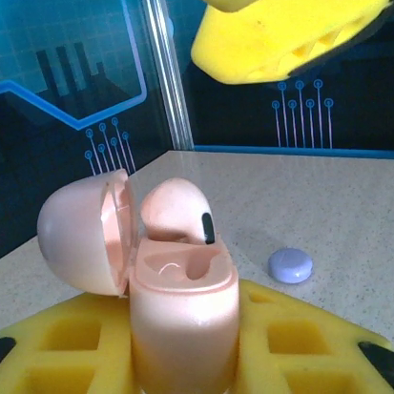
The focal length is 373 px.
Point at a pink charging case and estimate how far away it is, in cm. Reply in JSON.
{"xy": [182, 319], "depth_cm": 5.9}
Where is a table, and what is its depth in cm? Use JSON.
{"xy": [390, 213], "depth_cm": 49.5}
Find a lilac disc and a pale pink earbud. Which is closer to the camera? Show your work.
Lilac disc: at (292, 265), depth ≈ 40.9 cm
Pale pink earbud: at (176, 211), depth ≈ 8.4 cm
Compare the depths: 8.4 < 40.9
Closer to the camera: pale pink earbud
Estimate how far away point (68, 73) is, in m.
0.695
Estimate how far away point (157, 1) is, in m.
0.831
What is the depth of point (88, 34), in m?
0.727
